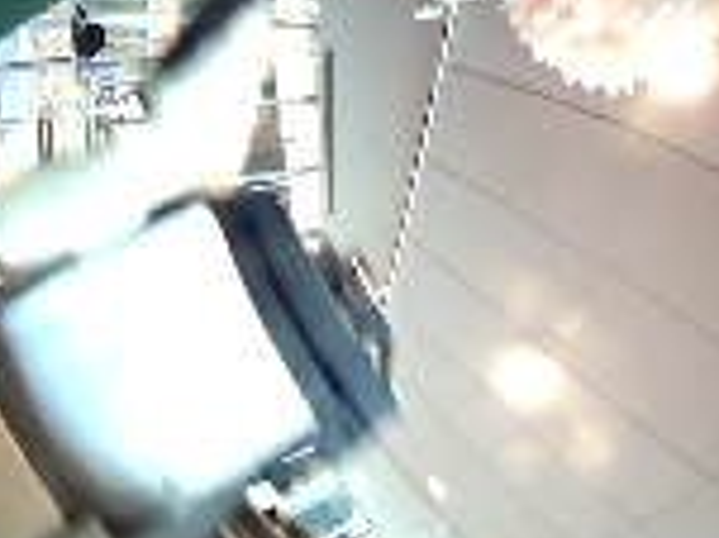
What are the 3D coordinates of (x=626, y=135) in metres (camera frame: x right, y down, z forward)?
(0.993, -0.436, 1.071)

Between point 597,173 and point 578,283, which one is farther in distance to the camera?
point 578,283

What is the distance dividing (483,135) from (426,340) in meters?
1.45

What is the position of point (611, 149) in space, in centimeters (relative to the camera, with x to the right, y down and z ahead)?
(96.6, -40.1, 113.8)

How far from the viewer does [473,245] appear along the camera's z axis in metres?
1.92

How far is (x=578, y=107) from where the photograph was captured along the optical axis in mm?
1195

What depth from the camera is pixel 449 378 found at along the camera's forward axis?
2.41 metres

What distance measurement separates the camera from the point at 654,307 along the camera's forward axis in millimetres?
1162

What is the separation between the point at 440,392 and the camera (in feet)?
8.38

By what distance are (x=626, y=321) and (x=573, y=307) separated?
0.25 m

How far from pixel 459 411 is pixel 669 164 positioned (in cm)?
199.3

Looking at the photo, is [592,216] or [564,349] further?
[564,349]

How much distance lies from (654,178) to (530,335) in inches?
38.49

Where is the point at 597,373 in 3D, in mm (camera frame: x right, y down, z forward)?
(1061, 526, 1466)

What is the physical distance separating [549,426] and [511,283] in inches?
32.59

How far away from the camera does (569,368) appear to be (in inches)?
63.03

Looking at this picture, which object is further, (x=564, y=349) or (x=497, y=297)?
(x=497, y=297)

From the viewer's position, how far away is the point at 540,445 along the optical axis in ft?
6.14

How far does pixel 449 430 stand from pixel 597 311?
1.56 meters

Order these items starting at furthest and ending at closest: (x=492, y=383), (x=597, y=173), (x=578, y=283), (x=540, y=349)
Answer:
(x=492, y=383), (x=540, y=349), (x=578, y=283), (x=597, y=173)

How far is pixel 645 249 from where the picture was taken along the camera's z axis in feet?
3.76

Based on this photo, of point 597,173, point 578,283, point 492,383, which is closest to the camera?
point 597,173

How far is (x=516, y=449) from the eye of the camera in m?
2.04
